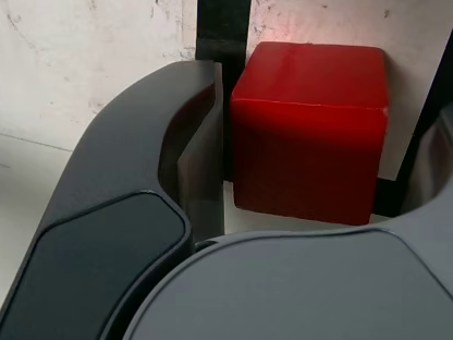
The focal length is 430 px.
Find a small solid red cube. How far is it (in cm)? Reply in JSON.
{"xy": [308, 107], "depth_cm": 11.0}
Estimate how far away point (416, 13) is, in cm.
12.7
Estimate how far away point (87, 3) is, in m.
0.15
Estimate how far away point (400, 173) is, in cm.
15.6
